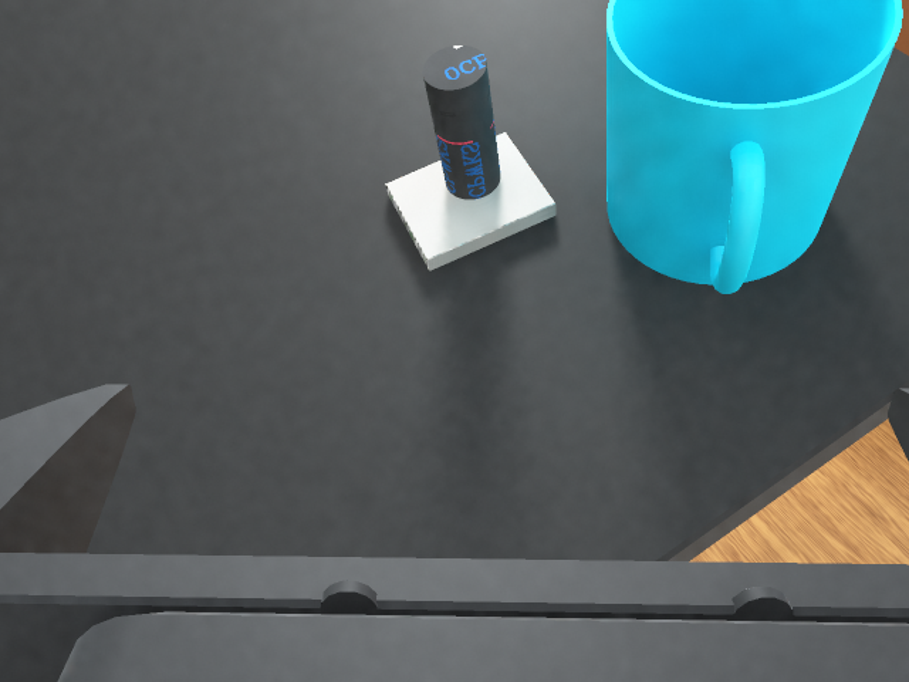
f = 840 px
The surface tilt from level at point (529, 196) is 0°.
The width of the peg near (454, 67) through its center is 27 millimetres.
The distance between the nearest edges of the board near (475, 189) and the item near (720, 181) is 23 millimetres.
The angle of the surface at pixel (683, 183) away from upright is 1°.
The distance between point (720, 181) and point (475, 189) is 119 millimetres.
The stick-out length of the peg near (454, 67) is 67 millimetres.
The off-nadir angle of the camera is 32°.
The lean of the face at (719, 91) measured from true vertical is 1°.
